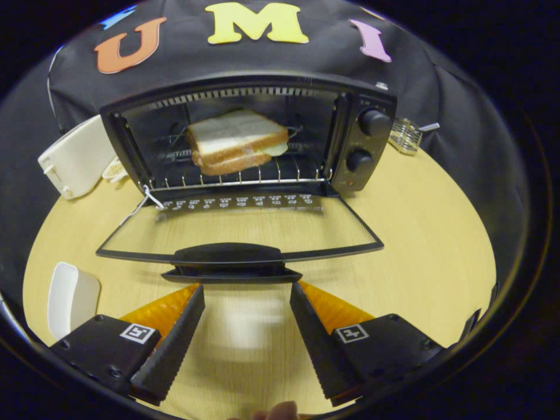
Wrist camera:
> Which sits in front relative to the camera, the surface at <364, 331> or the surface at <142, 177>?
The surface at <364, 331>
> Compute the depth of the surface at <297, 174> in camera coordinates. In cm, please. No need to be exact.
25 cm
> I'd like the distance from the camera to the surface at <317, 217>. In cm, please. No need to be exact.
25 cm
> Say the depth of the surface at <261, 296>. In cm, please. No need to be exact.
17 cm
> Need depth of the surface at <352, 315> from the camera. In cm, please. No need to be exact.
9 cm
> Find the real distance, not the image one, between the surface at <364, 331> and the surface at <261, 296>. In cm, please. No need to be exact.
13 cm
